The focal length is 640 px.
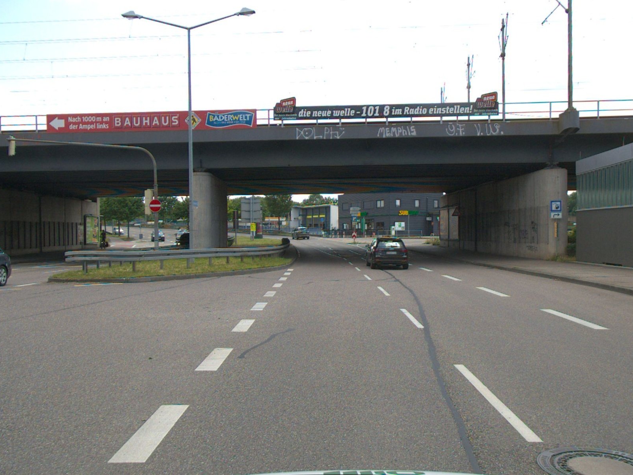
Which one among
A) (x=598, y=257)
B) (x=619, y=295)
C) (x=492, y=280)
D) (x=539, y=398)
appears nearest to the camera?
(x=539, y=398)

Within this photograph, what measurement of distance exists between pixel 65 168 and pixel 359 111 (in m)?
18.0

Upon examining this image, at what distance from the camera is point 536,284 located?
20.7 m

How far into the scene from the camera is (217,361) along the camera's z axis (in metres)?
7.98

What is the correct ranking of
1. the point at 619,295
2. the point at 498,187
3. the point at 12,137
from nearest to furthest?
the point at 619,295
the point at 12,137
the point at 498,187

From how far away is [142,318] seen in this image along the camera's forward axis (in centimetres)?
1213

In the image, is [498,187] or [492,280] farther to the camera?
[498,187]

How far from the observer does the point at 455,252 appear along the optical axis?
4846 centimetres

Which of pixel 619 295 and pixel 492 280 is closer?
pixel 619 295

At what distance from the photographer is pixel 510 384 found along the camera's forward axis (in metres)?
6.71

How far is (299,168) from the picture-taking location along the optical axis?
37.8 meters

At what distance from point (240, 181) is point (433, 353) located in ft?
129

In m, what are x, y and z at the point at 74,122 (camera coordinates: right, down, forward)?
(-13.57, -6.18, 36.39)

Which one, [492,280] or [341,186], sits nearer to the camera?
[492,280]

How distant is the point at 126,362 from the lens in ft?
26.0

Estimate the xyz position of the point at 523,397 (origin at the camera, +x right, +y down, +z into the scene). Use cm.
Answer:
(202, 148, 616)

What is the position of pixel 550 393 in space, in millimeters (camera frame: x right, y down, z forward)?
(2345, 1488, 6336)

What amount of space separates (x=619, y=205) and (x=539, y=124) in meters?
7.56

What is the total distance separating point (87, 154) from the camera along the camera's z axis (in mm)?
38562

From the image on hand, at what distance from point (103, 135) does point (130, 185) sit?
12.0 meters

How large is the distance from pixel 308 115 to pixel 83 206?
36243 millimetres

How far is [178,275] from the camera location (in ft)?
72.7

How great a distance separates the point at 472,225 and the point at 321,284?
30.7 m
